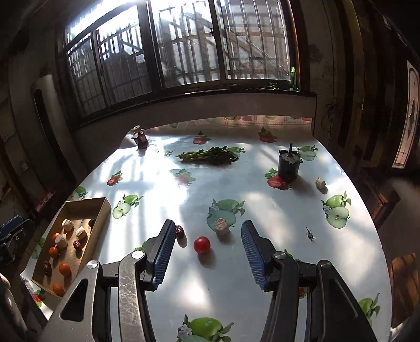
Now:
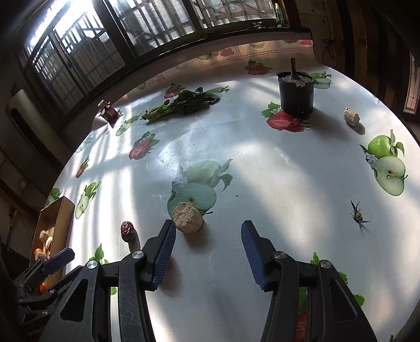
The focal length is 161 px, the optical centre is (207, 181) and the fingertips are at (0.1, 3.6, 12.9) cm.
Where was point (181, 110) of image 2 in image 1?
[211, 160]
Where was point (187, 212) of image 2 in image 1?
[224, 223]
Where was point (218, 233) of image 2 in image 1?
[237, 237]
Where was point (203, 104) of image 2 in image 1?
[227, 159]
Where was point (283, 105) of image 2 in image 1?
[279, 171]
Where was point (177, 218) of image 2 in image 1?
[217, 225]
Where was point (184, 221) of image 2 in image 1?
[222, 227]
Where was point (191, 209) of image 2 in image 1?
[226, 222]
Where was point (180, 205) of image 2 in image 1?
[219, 220]
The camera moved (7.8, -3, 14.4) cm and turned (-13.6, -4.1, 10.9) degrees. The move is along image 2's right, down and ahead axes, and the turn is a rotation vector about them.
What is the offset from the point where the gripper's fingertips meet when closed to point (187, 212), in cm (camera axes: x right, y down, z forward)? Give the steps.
In image 1: (224, 223)
Lens distortion: small
Without the rotation = (224, 223) rotated by (13.6, 4.1, -10.9) degrees = (239, 179)
Parallax in x = 239 - 187 = 52 px
Pixels from centre = 239 - 207 = 32 px
Depth = (focal length * move right - pixels from centre * move ahead) / parallax = (161 * 7.8 - 32 * 14.4) / 52 = (1255.8 - 460.8) / 52 = 795 / 52 = 15.3 cm
Right of the camera = (x - centre x) * depth / focal length = (187 - 207) * 15.3 / 161 = -1.9 cm
Down from the camera = (y - centre y) * depth / focal length = (212 - 181) * 15.3 / 161 = 2.9 cm
Offset = (right, down, depth) - fingertips = (-1.9, 2.9, 15.3) - (0.1, 3.6, 12.9) = (-2.0, -0.7, 2.4) cm
Between the fingers? no
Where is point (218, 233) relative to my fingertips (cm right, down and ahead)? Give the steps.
In image 1: (237, 237)
Lens distortion: small
Without the rotation = (237, 237) rotated by (13.6, 4.1, -10.9) degrees = (254, 190)
Parallax in y = 190 - 233 = -43 px
Pixels from centre = 190 - 181 = 9 px
Depth = (focal length * move down - pixels from centre * move ahead) / parallax = (161 * (-3) - 9 * 14.4) / (-43) = (-483 - 129.6) / (-43) = -612.6 / (-43) = 14.2 cm
Right of the camera ~ 1.0 cm
Down from the camera ~ 4.8 cm
Offset = (right, down, depth) - fingertips = (1.0, 4.8, 14.2) - (0.1, 3.6, 12.9) = (0.9, 1.2, 1.3) cm
Between the fingers? maybe
